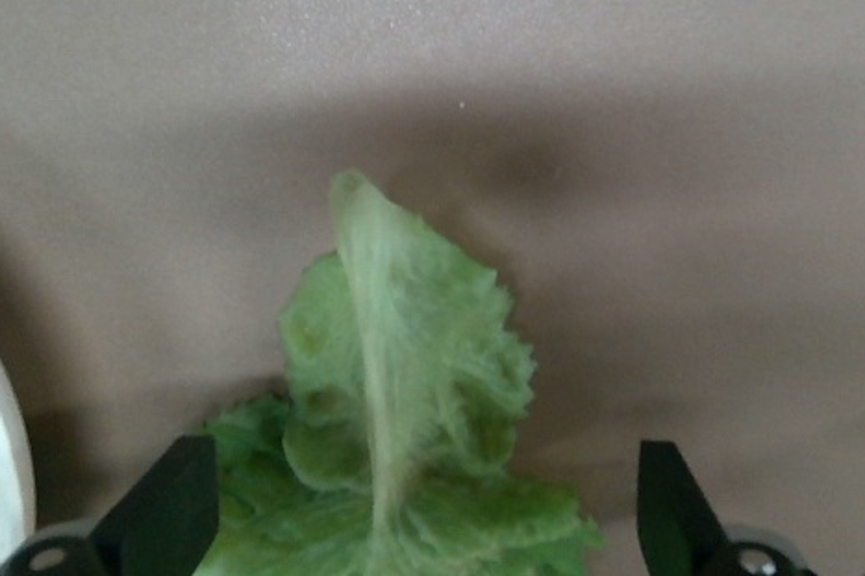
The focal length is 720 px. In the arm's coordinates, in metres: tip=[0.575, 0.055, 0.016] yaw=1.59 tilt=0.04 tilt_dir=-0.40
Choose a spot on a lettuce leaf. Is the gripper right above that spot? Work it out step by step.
Lettuce leaf: at (380, 523)
Spot straight below the gripper: (437, 442)
Gap right in the picture ≈ -0.014 m
Gap up in the picture ≈ -0.021 m
Picture right, in the arm's axes = (cos(yaw), sin(yaw)) = (cos(1.59), sin(1.59)) = (-0.019, 1.000)
Picture up, in the arm's axes = (-sin(yaw), cos(yaw)) = (-1.000, -0.019)
Move = gap right × picture right + gap up × picture up = -0.014 × (-0.019, 1.000) + (-0.021) × (-1.000, -0.019) = (0.021, -0.014) m
Target = tip + move = (0.575, 0.055) + (0.021, -0.014) = (0.596, 0.041) m
Distance to move = √(0.021² + (-0.014)²) = 0.025 m
Lined up (within 0.02 m)? 0.025 ≥ 0.02, so no
